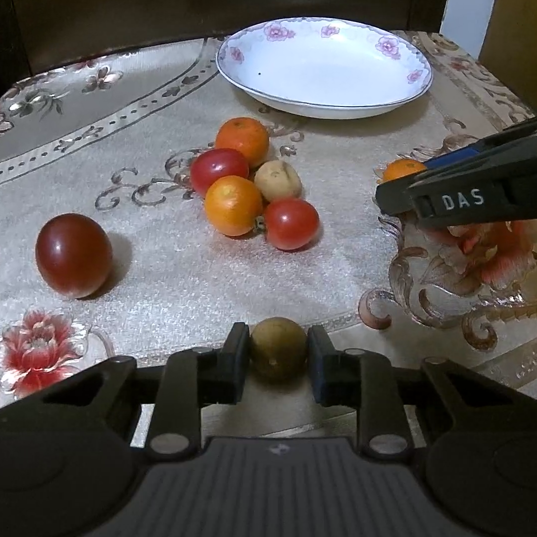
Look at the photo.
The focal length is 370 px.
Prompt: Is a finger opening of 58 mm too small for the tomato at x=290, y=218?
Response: nope

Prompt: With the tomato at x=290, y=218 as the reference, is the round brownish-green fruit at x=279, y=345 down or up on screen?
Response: down

